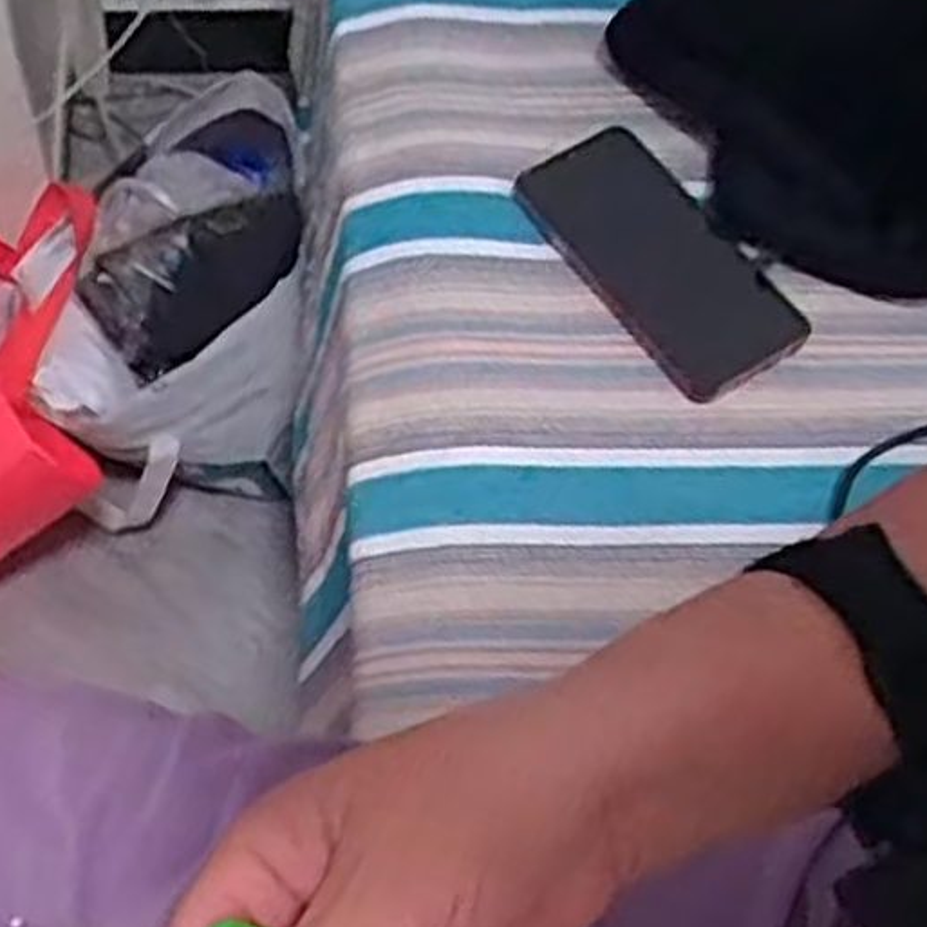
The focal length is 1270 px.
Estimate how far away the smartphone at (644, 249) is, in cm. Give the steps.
Edge pixels: (564, 149), (761, 374)
Physical span parallel to the image plane ≈ 16.1 cm
Span in pixels = √((761 − 564)² + (374 − 149)²) = 299 px
Depth = focal length × physical span ÷ span in pixels = 1270 × 16.1 ÷ 299 = 68.4 cm
